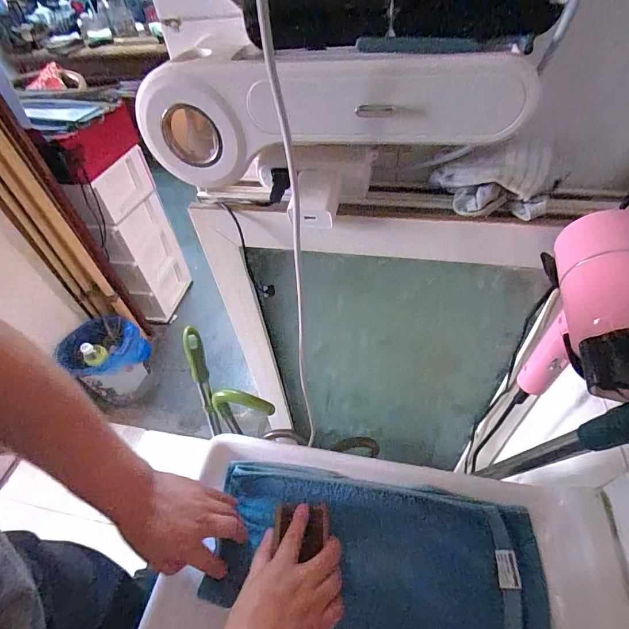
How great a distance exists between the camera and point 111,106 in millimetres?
1160

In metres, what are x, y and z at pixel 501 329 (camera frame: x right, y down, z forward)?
(0.249, 0.020, 0.496)

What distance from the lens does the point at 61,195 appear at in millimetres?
1051

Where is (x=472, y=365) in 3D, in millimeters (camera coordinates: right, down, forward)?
(239, 78, 563)

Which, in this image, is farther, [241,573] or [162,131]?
[241,573]

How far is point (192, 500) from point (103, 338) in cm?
114.3

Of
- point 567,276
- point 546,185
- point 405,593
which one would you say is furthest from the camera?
point 405,593

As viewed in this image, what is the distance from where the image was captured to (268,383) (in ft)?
2.441

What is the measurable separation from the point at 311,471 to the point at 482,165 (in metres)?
0.406

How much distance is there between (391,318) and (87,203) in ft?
3.602

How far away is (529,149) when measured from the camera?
0.373 meters

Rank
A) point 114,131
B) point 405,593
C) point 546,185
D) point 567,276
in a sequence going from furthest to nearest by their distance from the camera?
point 114,131
point 405,593
point 546,185
point 567,276

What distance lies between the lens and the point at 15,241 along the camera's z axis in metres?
1.144

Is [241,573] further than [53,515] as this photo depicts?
No

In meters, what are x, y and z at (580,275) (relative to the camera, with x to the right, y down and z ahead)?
(0.218, -0.032, 0.305)

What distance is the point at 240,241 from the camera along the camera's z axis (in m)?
0.464

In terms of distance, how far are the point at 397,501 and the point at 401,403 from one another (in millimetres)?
253

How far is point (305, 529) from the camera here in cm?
42.0

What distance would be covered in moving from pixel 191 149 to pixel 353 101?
16.3cm

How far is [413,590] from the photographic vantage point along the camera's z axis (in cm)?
41.8

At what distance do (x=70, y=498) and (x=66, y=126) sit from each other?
44.51 inches

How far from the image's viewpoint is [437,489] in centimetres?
44.8
